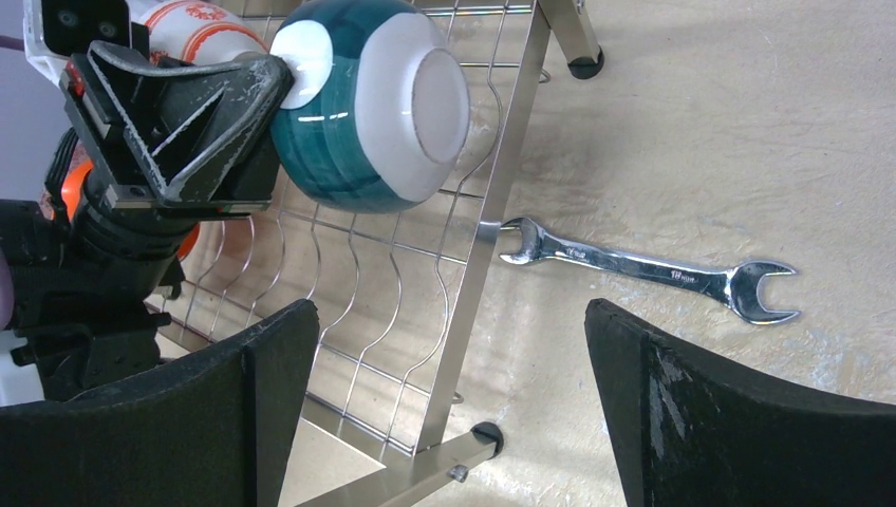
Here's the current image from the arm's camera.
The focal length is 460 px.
Is my end effector aligned on the teal bowl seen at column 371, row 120 inside 2cm? Yes or no?
=> no
Give the horizontal offset in the image from the fingertips to the wrench. Reply in plain English.
=> Should be 15.1cm right.
would 3cm of forward travel leave the gripper short of the wrench
Yes or no?
=> yes
